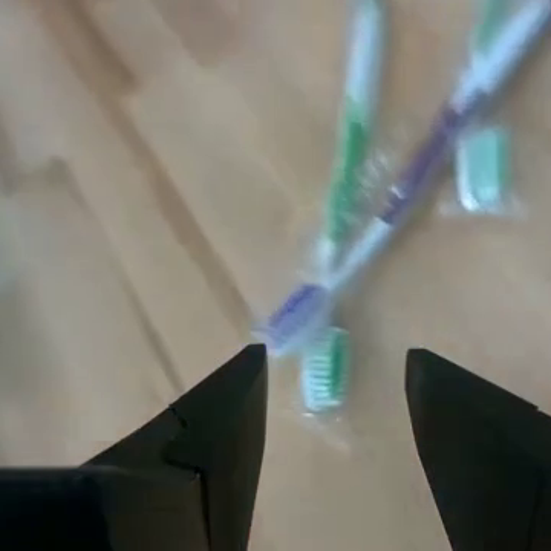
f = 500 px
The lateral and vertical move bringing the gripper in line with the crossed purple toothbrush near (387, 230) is 2.8 centimeters to the right and 0.6 centimeters up.
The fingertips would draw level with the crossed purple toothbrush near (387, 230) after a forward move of 9.9 centimeters.
